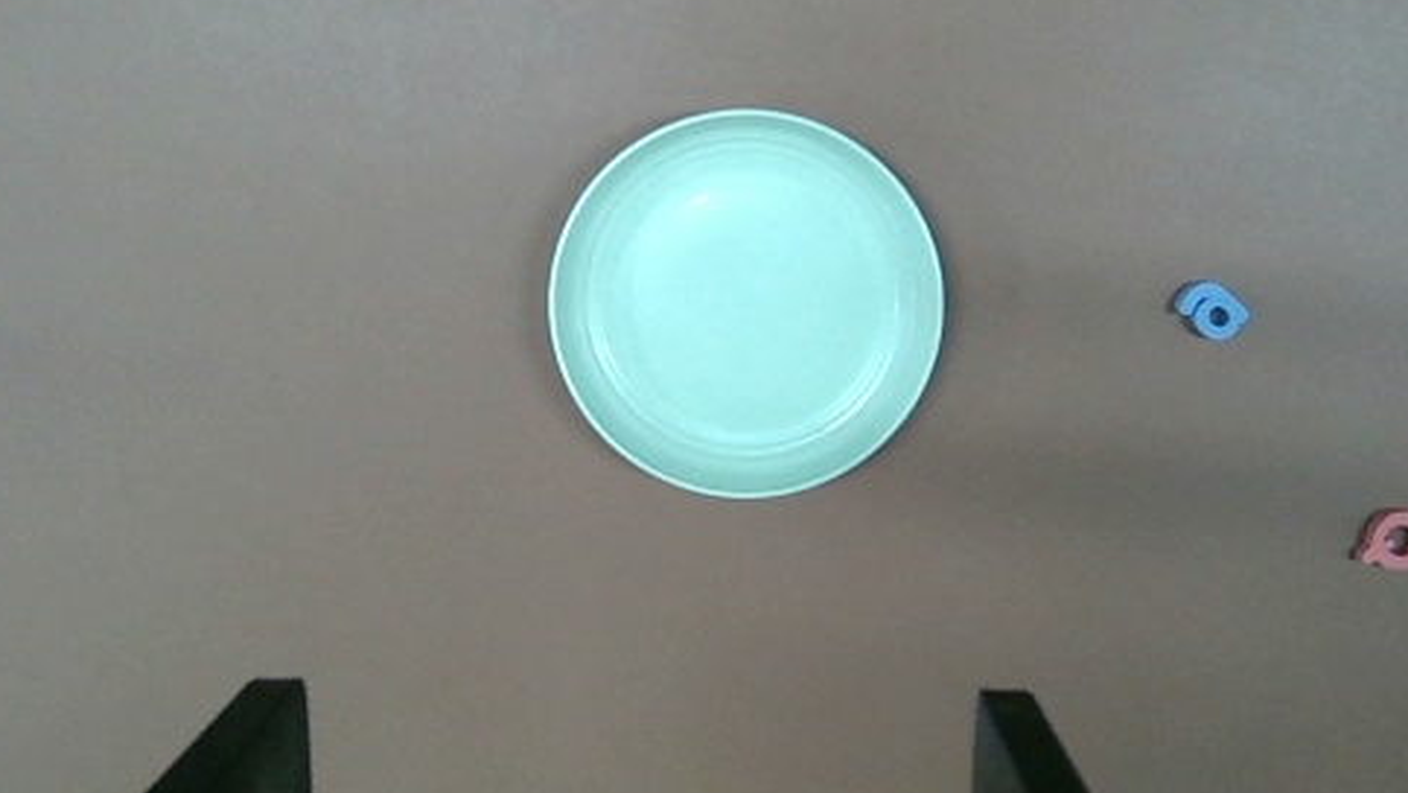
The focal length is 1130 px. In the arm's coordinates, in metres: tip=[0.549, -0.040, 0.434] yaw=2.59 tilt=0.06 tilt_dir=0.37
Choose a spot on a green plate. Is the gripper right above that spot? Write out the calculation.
Green plate: pixel (744, 307)
Going straight down, the gripper lands at: (726, 323)
Gap right in the image ≈ 0.010 m
Gap up in the image ≈ 0.009 m
Image right, in the arm's axes = (cos(yaw), sin(yaw)) = (cos(2.59), sin(2.59)) = (-0.852, 0.524)
Image up, in the arm's axes = (-sin(yaw), cos(yaw)) = (-0.524, -0.852)
Move = gap right × image right + gap up × image up = 0.010 × (-0.852, 0.524) + 0.009 × (-0.524, -0.852) = (-0.013, -0.002) m
Goal = tip + move = (0.549, -0.040) + (-0.013, -0.002) = (0.536, -0.042) m
Length of the move = √((-0.013)² + (-0.002)²) = 0.013 m
Lined up (within 0.02 m)? 0.013 < 0.02, so yes
